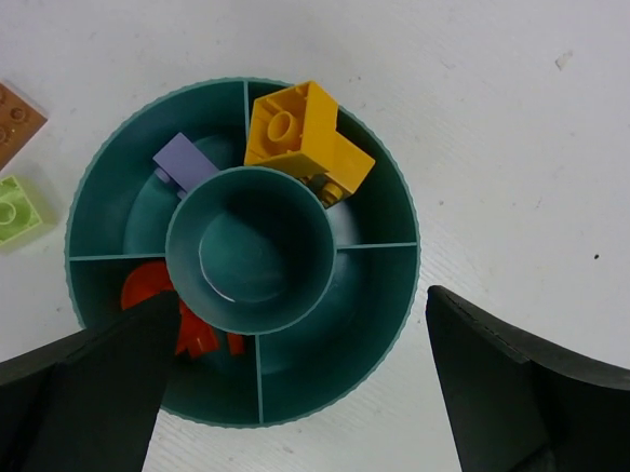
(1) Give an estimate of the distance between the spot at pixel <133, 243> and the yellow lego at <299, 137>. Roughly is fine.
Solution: Around 115 mm, point to point.
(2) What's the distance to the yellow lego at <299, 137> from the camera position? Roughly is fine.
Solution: Its depth is about 170 mm.
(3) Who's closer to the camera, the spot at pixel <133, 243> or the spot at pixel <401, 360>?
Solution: The spot at pixel <133, 243> is in front.
